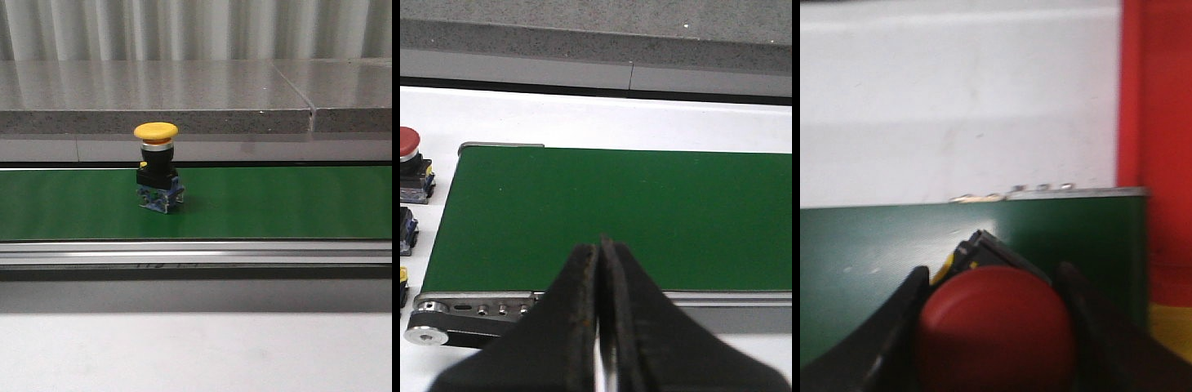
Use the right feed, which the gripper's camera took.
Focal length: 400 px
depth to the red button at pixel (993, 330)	8.4cm.
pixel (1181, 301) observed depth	24.9cm.
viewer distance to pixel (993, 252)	12.0cm.
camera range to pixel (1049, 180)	29.7cm.
